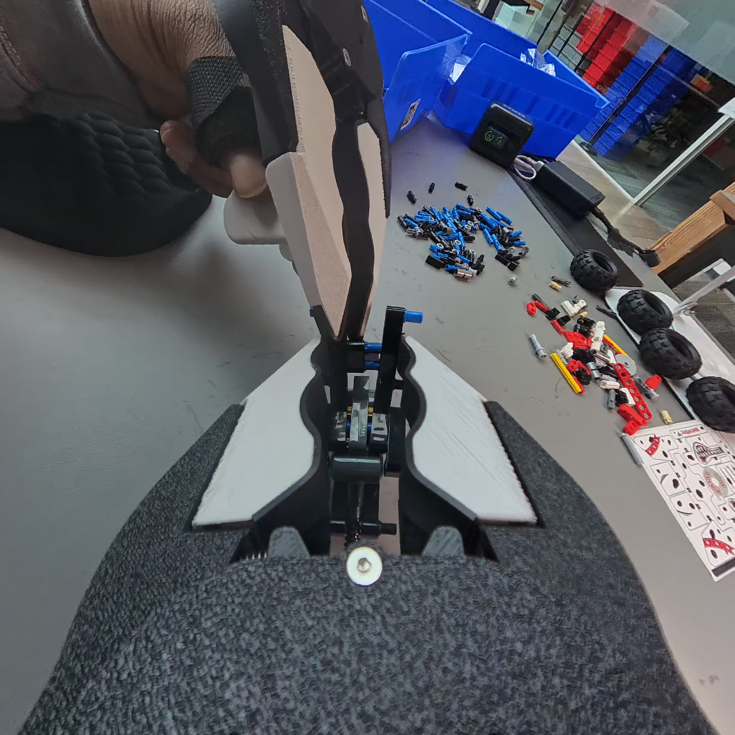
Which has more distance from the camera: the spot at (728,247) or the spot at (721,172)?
spot at (721,172)
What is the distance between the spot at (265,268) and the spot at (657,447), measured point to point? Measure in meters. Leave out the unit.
0.36
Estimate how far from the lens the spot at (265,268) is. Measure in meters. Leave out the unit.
0.23
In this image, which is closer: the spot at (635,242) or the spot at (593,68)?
spot at (635,242)
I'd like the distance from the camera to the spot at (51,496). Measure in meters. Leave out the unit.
0.13
